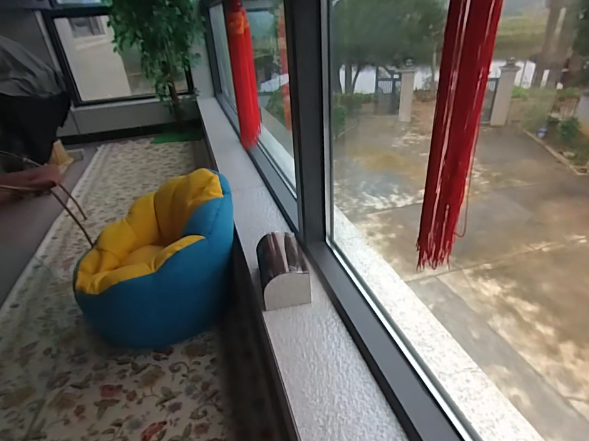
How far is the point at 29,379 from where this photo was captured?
1.309 metres

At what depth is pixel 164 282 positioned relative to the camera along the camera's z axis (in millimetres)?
1208

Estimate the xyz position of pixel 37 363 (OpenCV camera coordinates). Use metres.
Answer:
(-0.974, 0.541, 1.347)

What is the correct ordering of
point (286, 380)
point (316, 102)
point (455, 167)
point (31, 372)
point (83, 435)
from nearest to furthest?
point (455, 167) < point (286, 380) < point (316, 102) < point (83, 435) < point (31, 372)

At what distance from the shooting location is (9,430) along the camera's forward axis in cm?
112.5

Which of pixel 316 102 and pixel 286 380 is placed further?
pixel 316 102

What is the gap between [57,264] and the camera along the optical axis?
73.30 inches

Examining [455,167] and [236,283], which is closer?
[455,167]

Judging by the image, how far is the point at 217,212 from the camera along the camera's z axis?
123.9cm

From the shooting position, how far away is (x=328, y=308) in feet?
3.108

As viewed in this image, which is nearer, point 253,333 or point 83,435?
point 83,435

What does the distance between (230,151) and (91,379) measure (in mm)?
1334

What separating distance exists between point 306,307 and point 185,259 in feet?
1.557

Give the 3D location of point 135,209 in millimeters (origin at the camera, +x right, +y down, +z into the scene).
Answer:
(-709, -49, 1586)

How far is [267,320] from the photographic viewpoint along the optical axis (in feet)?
3.062

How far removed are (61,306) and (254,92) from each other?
1.274 metres

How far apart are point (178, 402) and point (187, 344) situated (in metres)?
0.245

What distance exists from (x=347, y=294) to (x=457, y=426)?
0.388 metres

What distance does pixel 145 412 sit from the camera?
3.587ft

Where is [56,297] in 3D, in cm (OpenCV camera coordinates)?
(-113.7, 36.9, 169.3)

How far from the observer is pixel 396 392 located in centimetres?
70.2

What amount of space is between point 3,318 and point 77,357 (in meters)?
0.509

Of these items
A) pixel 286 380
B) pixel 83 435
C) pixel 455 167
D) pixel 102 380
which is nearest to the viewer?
pixel 455 167
